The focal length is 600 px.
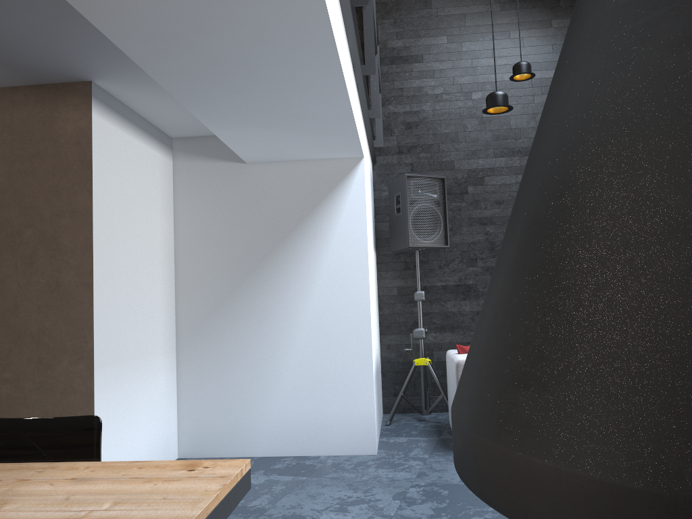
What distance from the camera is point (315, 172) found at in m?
4.63

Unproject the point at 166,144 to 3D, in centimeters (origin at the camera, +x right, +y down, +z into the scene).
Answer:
(-139, -88, 463)

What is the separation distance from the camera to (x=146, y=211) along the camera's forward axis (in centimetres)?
421

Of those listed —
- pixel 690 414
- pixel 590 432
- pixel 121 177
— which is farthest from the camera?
pixel 121 177

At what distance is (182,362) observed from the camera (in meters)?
4.62

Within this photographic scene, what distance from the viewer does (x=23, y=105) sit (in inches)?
140

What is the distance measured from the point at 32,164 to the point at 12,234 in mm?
423

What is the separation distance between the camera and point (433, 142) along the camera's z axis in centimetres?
620

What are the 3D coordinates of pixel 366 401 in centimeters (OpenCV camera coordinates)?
(15, 107, 447)

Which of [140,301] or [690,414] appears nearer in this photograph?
[690,414]

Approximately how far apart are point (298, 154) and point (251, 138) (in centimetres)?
54

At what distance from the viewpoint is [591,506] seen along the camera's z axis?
2.05 feet

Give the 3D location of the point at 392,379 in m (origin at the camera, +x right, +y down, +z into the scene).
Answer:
(0.47, 1.23, 6.06)

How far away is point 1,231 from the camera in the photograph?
3500 mm

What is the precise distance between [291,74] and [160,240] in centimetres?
202

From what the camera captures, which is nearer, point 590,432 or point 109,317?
point 590,432

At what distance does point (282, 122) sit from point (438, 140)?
2.88m

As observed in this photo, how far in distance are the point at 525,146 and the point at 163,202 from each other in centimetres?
365

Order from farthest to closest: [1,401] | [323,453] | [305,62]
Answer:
1. [323,453]
2. [1,401]
3. [305,62]

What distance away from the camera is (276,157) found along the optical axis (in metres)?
4.53

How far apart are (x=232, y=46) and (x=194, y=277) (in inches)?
95.9

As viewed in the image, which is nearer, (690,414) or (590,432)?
(690,414)

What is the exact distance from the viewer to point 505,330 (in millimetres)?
846
